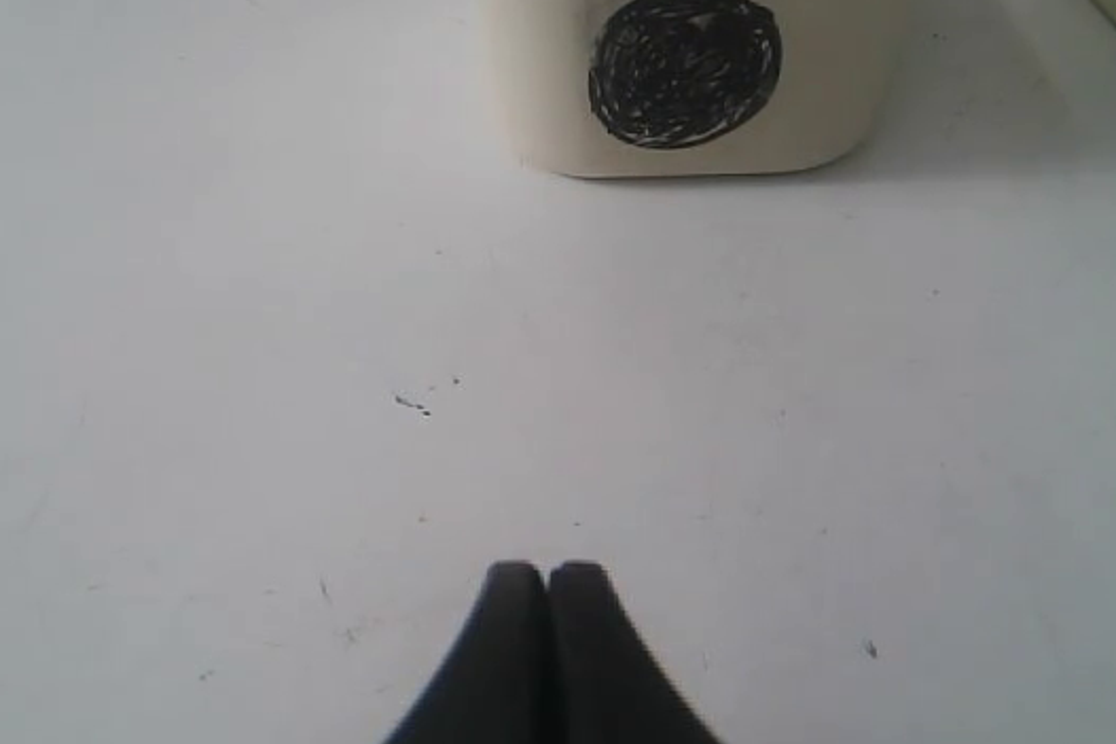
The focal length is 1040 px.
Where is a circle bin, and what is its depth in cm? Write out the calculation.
Position in the image: (668, 34)
Opposite edges: (483, 37), (901, 37)
Apparent span = 901 - 483 = 418 px
Physical span: about 14.4 cm
Depth = focal length * physical span / apparent span = 1040 * 14.4 / 418 = 35.8 cm
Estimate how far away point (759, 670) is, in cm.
24.8
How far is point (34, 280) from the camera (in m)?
0.373
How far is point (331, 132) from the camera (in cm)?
44.2
